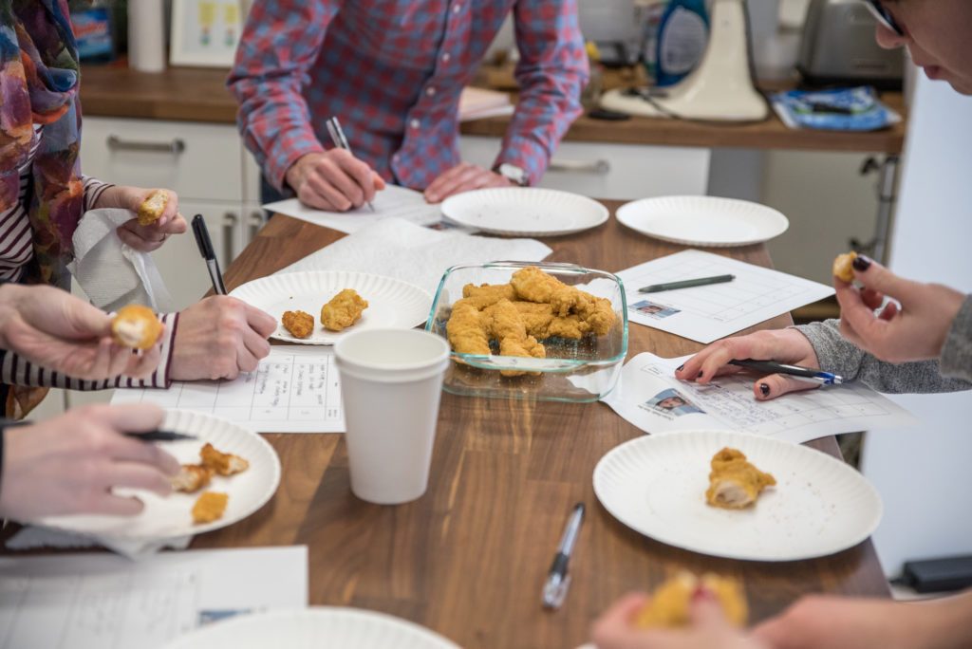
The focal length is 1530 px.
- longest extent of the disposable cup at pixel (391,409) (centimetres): 13
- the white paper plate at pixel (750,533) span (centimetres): 22
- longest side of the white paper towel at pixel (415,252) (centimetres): 30
